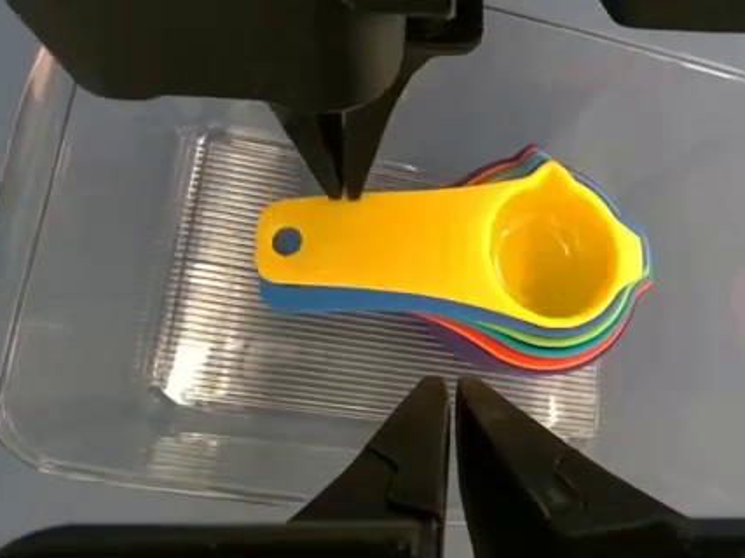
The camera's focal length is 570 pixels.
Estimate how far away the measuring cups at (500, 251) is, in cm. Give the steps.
Real size: about 13.6 cm
Opposite edges: (283, 200), (648, 287)
Apparent size = sqrt((648 - 283)^2 + (287 - 200)^2) = 375 px
Distance = focal length * real size / apparent size = 570 * 13.6 / 375 = 20.7 cm
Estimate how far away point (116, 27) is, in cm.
6.3
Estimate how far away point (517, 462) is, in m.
0.070
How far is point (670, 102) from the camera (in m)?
0.311
